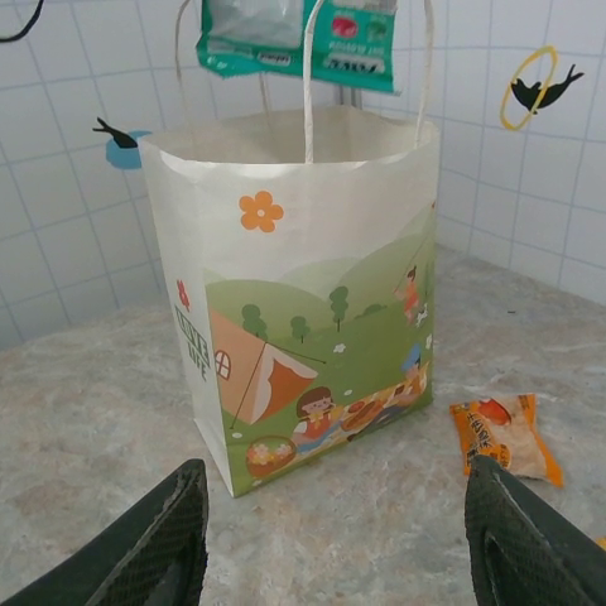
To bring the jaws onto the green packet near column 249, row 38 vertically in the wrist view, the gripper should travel 8.7 cm up.
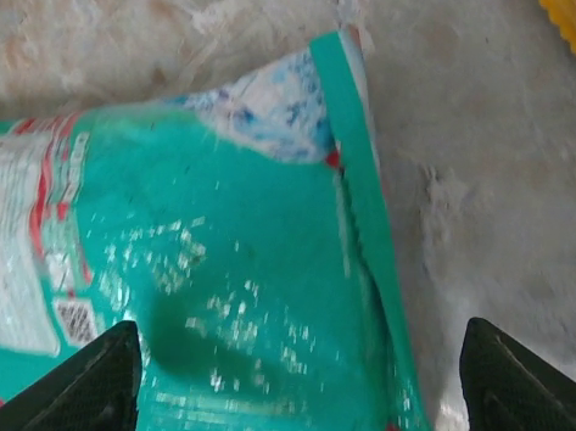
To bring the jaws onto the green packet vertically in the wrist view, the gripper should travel 2.5 cm up.
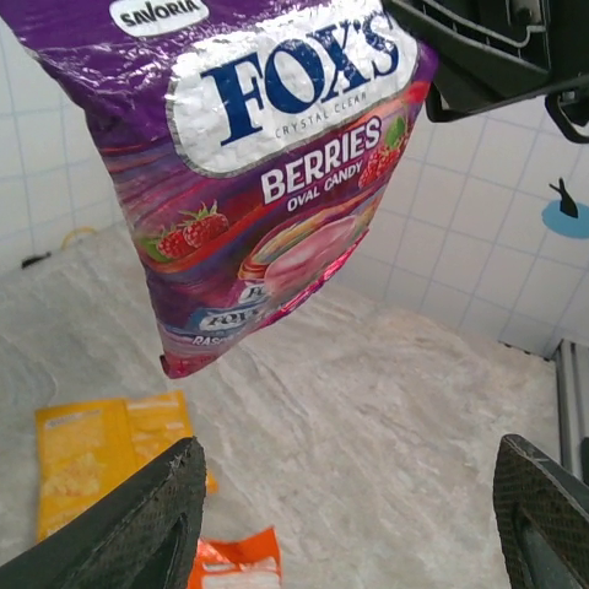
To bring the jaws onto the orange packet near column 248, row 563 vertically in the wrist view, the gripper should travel 25.2 cm down.
